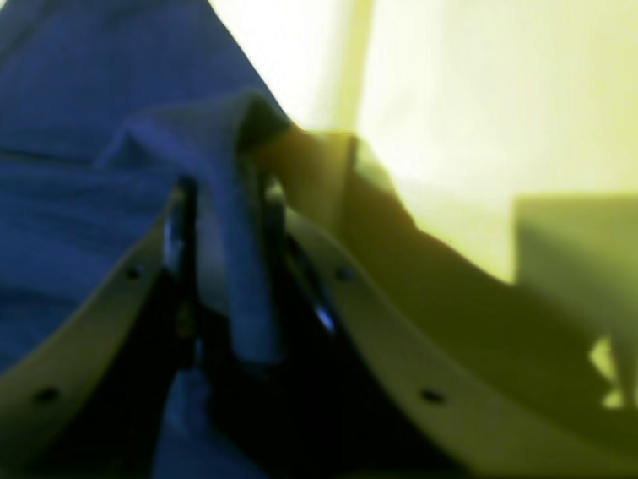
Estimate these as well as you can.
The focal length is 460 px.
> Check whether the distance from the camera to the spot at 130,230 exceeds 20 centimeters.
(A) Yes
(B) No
B
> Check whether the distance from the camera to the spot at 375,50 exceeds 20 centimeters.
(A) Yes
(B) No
B
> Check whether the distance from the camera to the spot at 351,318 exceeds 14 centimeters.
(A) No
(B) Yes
A
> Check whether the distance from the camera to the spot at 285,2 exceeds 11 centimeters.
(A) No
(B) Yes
B
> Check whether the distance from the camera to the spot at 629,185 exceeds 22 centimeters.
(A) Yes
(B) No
B
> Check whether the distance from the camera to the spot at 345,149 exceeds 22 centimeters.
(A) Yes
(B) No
B
